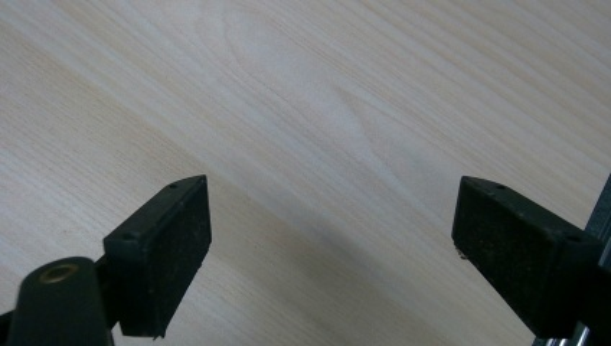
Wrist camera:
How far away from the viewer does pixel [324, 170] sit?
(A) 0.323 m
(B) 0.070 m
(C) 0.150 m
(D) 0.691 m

(C)

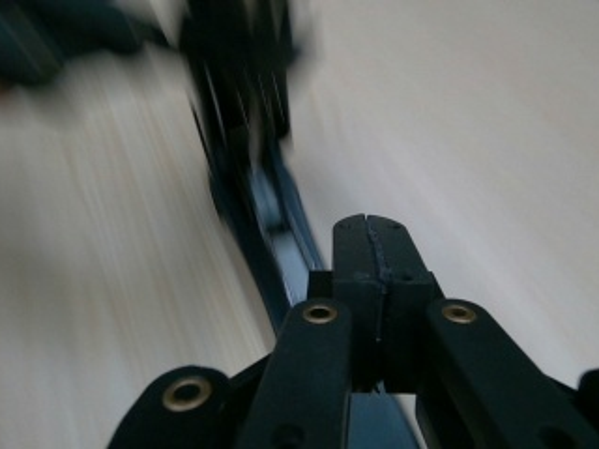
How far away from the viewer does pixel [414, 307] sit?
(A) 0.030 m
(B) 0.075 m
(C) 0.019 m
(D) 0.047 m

(B)

